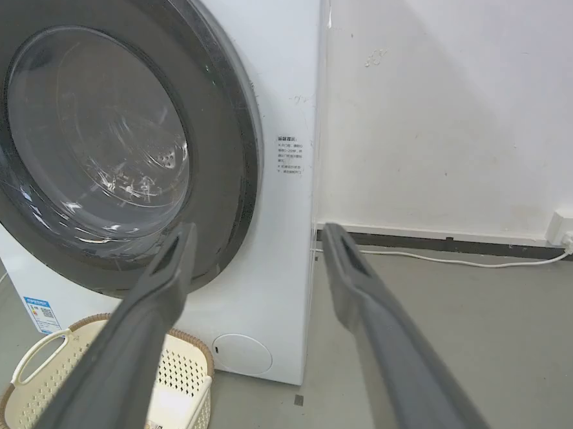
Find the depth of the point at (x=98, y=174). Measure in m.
0.495 m

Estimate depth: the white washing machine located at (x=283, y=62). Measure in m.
0.343 m

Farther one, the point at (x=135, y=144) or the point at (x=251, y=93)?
The point at (x=135, y=144)

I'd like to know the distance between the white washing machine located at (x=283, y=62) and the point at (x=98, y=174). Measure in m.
0.358 m

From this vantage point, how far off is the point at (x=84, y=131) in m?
0.459 m

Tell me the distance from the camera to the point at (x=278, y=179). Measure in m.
0.403 m

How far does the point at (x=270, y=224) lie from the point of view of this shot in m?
0.436 m

